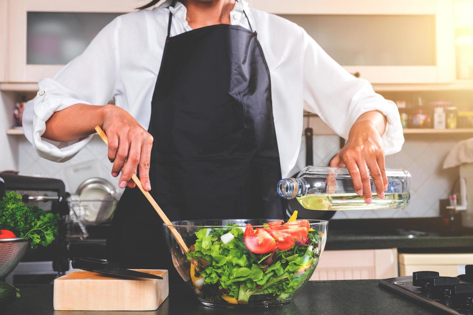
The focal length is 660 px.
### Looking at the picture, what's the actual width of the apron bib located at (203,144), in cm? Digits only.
31.8

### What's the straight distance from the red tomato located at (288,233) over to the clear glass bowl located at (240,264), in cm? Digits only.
9.1

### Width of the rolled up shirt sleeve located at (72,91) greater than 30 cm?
No.

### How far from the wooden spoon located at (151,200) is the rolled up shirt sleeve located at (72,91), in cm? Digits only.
47.6

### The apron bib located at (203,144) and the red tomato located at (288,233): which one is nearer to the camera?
red tomato

